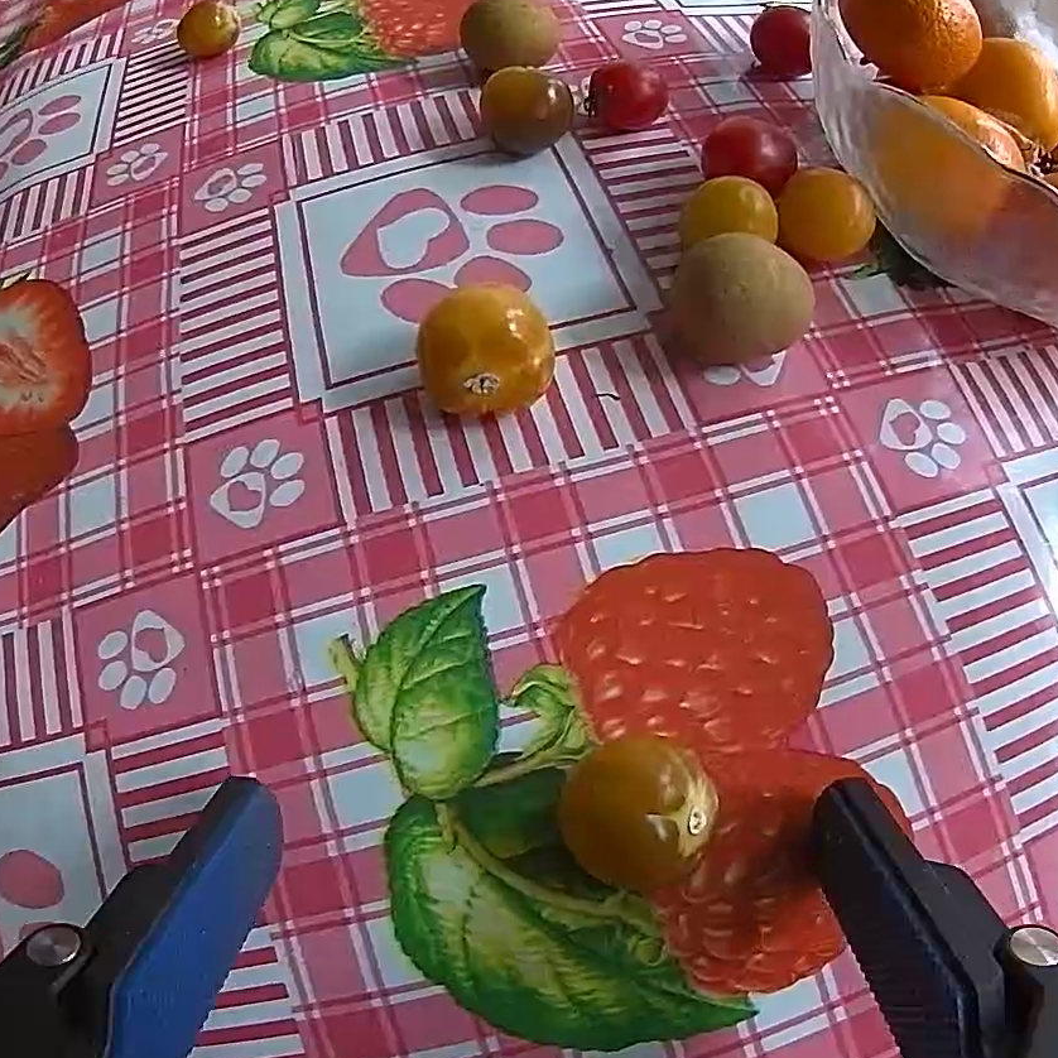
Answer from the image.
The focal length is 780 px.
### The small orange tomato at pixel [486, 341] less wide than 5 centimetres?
Yes.

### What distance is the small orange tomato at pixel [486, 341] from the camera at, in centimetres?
Roughly 12.6 centimetres from the viewpoint.

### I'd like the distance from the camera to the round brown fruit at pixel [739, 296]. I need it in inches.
5.1 inches, roughly.

